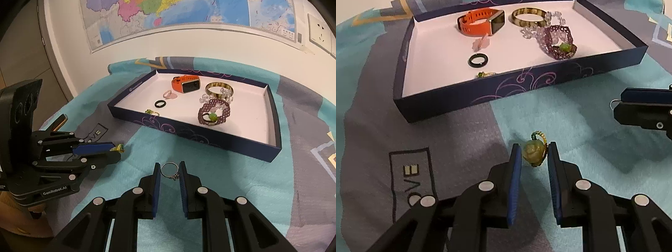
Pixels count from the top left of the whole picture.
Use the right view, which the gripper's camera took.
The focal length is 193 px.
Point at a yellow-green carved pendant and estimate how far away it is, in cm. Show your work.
Position in the image: (532, 151)
Edge pixels: (526, 161), (545, 137)
Span in pixels = √((545 − 526)² + (161 − 137)²) = 31 px
Actual span ≈ 2.1 cm
Depth = focal length × actual span ÷ span in pixels = 193 × 2.1 ÷ 31 = 13.1 cm
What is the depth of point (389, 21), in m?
0.274
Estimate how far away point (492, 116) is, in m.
0.167
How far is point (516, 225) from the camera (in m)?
0.108
